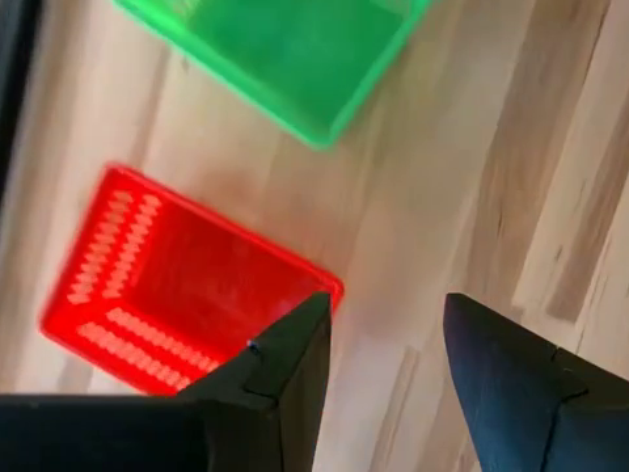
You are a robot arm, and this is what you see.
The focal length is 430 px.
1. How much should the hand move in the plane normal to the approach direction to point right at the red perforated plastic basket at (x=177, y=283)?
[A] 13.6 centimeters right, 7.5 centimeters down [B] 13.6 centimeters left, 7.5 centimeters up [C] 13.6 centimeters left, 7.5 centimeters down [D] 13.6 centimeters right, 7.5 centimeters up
C
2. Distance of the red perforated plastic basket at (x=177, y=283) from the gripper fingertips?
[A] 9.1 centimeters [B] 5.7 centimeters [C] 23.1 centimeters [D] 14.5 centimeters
C
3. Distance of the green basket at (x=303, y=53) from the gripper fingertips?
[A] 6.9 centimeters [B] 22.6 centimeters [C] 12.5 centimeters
B
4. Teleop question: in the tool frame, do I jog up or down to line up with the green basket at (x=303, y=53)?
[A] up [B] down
A
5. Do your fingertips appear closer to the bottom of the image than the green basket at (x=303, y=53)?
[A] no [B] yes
B
